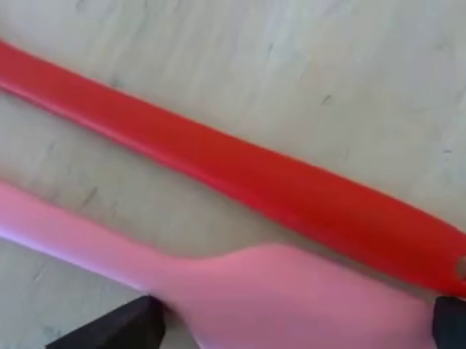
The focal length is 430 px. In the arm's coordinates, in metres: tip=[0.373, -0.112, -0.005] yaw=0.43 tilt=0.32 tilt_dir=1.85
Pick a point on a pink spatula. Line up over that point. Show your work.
Pink spatula: pixel (310, 333)
Spot straight below the gripper: (298, 314)
Error right in the picture ≈ 0.000 m
Error up in the picture ≈ 0.000 m
Picture right, in the arm's axes = (cos(yaw), sin(yaw)) = (cos(0.43), sin(0.43)) = (0.909, 0.417)
Picture up, in the arm's axes = (-sin(yaw), cos(yaw)) = (-0.417, 0.909)
Move = error right * picture right + error up * picture up = 0.000 * (0.909, 0.417) + 0.000 * (-0.417, 0.909) = (0.000, 0.000) m
New position = tip + move = (0.373, -0.112) + (0.000, 0.000) = (0.373, -0.112) m
Length of the move = sqrt(0.000^2 + 0.000^2) = 0.000 m
Already lined up (within 0.02 m)? 0.000 < 0.02, so yes
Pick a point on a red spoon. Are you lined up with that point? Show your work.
Red spoon: pixel (227, 169)
Spot straight below the gripper: (298, 314)
Error right in the picture ≈ -0.016 m
Error up in the picture ≈ 0.034 m
Picture right, in the arm's axes = (cos(yaw), sin(yaw)) = (cos(0.43), sin(0.43)) = (0.909, 0.417)
Picture up, in the arm's axes = (-sin(yaw), cos(yaw)) = (-0.417, 0.909)
Move = error right * picture right + error up * picture up = -0.016 * (0.909, 0.417) + 0.034 * (-0.417, 0.909) = (-0.029, 0.024) m
New position = tip + move = (0.373, -0.112) + (-0.029, 0.024) = (0.344, -0.088) m
Length of the move = sqrt((-0.029)^2 + 0.024^2) = 0.038 m
Lined up (within 0.02 m)? 0.038 >= 0.02, so no
